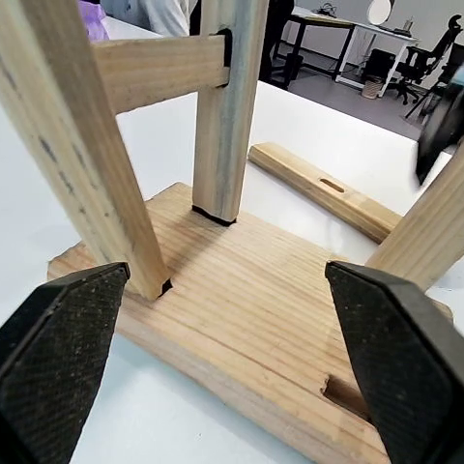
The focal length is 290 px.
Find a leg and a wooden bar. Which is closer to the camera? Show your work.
Leg: at (225, 106), depth ≈ 19.1 cm
Wooden bar: at (28, 43), depth ≈ 8.0 cm
Comparison: 8.0 < 19.1
Answer: wooden bar
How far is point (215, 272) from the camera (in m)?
0.195
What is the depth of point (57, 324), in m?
0.062
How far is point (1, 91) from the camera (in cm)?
9.5
